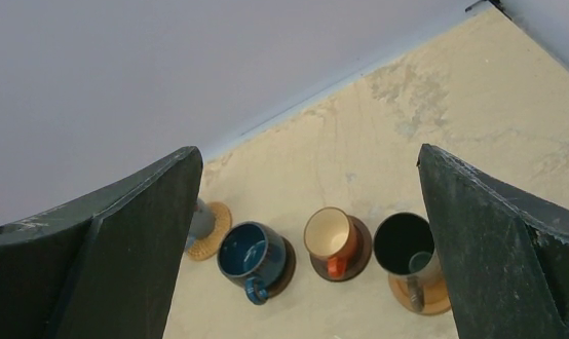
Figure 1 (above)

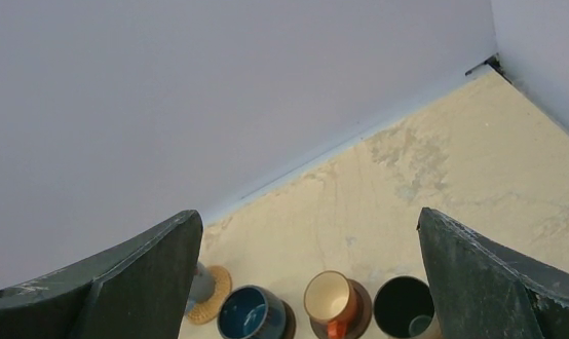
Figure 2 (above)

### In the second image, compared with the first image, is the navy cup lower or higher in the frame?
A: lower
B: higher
A

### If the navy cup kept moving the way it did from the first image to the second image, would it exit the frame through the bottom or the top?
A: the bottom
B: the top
A

